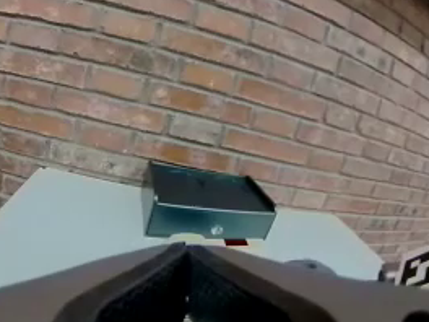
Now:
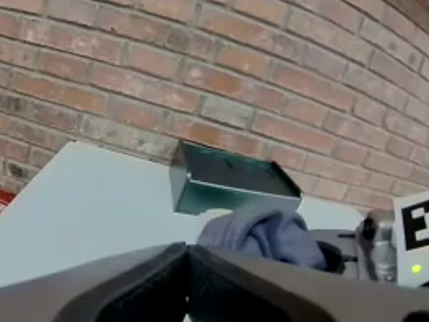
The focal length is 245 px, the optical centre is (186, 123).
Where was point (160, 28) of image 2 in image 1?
[122, 49]
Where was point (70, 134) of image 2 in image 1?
[39, 160]
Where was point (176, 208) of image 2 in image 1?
[146, 232]
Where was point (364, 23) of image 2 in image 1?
[330, 31]
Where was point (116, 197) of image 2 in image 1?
[84, 223]
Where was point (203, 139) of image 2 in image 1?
[173, 158]
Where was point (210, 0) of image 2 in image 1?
[171, 19]
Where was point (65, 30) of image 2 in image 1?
[29, 55]
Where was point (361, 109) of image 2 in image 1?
[333, 117]
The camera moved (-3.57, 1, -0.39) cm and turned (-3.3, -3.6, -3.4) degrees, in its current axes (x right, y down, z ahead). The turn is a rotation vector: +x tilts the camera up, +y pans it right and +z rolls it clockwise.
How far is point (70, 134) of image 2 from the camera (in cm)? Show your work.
Same point in image 1: (39, 160)
Lens distortion: too large to triangulate
Depth ~ 53.4 cm
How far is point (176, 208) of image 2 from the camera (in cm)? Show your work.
Same point in image 1: (146, 232)
Lens distortion: too large to triangulate
Depth ~ 41.8 cm
